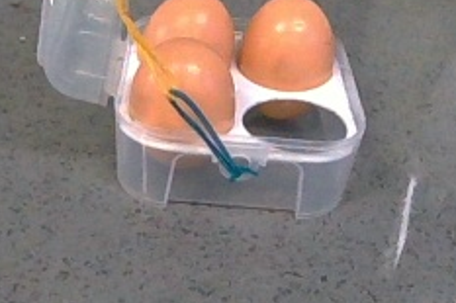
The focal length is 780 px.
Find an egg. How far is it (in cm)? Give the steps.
Position in the image: (190, 12)
Opposite edges: (155, 11), (234, 31)
Apparent size = √((234 − 155)² + (31 − 11)²) = 81 px
Actual size ≈ 3.6 cm
Depth = focal length × actual size ÷ apparent size = 780 × 3.6 ÷ 81 = 34.7 cm
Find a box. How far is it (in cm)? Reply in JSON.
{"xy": [300, 157], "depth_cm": 29.8}
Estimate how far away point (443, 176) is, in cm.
34.7
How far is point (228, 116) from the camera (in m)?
0.302
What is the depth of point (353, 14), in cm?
48.9
